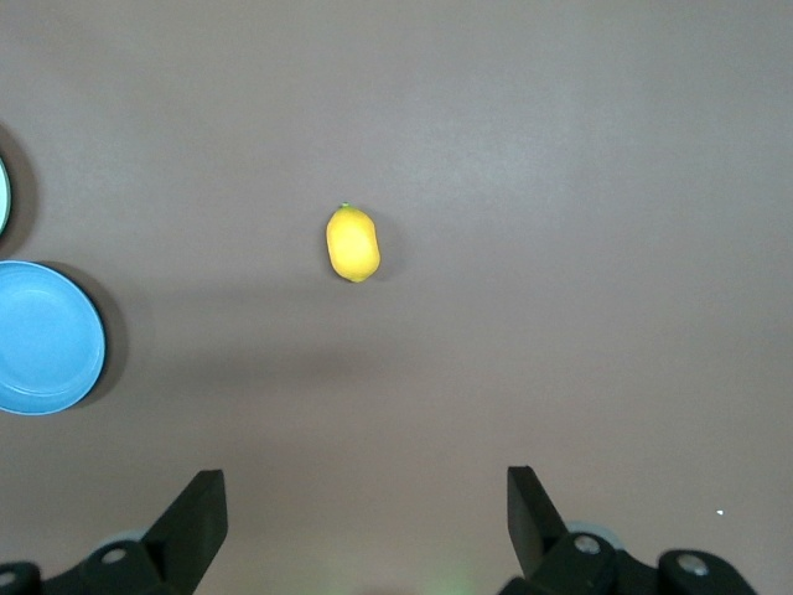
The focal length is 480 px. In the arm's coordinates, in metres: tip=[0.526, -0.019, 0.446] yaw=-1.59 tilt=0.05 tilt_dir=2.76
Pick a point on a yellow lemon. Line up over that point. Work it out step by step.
Yellow lemon: pixel (353, 251)
Where the gripper would land: (394, 287)
Error right in the picture ~ -0.043 m
Error up in the picture ~ 0.050 m
Picture right, in the arm's axes = (cos(yaw), sin(yaw)) = (cos(-1.59), sin(-1.59)) = (-0.019, -1.000)
Picture up, in the arm's axes = (-sin(yaw), cos(yaw)) = (1.000, -0.019)
Move = error right * picture right + error up * picture up = -0.043 * (-0.019, -1.000) + 0.050 * (1.000, -0.019) = (0.051, 0.042) m
New position = tip + move = (0.526, -0.019) + (0.051, 0.042) = (0.577, 0.023) m
Distance to move = sqrt(0.051**2 + 0.042**2) = 0.066 m
Lined up to begin with (within 0.02 m)? 0.066 >= 0.02, so no
